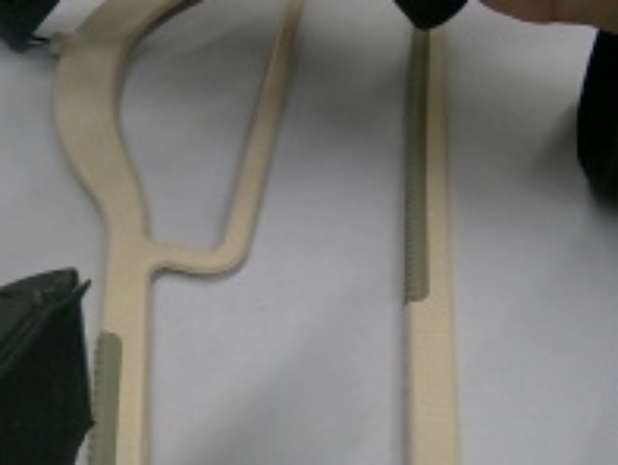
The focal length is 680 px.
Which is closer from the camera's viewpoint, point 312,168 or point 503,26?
point 312,168

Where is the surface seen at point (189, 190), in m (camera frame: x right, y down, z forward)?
(-0.034, -0.012, 0.193)

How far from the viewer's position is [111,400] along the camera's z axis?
14.7cm

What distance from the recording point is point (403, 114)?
0.746 ft

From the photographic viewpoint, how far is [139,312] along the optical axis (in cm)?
16.2

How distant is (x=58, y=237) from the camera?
175 millimetres

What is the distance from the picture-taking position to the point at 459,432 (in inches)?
6.15

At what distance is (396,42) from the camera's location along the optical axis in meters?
0.254

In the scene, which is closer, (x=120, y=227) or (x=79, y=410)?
(x=79, y=410)

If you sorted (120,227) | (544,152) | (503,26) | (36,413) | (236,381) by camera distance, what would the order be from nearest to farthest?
(36,413), (236,381), (120,227), (544,152), (503,26)

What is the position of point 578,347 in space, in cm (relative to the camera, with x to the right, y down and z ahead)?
(7.0, 3.0, 17.8)

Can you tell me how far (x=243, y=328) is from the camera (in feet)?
0.545

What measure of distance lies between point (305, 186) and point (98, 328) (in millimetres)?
73

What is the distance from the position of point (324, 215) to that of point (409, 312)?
38 mm

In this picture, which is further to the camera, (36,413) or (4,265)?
(4,265)

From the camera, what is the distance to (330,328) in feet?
0.558

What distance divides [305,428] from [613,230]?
0.117 metres

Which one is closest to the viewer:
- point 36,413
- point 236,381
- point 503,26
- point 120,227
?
point 36,413

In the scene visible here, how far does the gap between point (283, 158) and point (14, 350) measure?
0.140 meters

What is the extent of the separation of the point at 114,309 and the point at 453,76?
147mm

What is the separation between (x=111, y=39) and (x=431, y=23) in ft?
0.339

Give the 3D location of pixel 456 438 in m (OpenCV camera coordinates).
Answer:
(0.034, 0.047, 0.155)

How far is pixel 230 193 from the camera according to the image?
19.4cm
